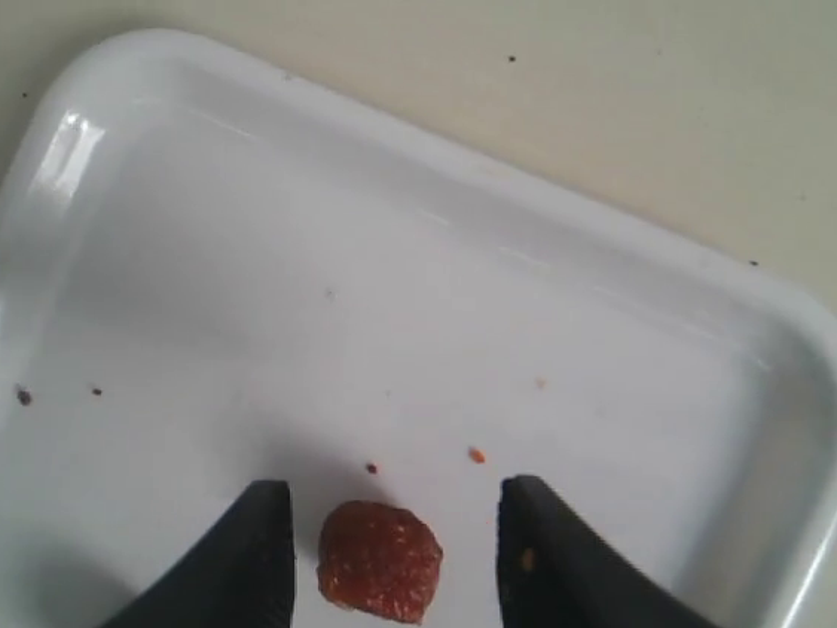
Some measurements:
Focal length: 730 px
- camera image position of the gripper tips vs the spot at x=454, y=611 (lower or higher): higher
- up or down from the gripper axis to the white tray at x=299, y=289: up
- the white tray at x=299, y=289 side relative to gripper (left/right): left
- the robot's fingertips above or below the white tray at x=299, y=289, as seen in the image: below
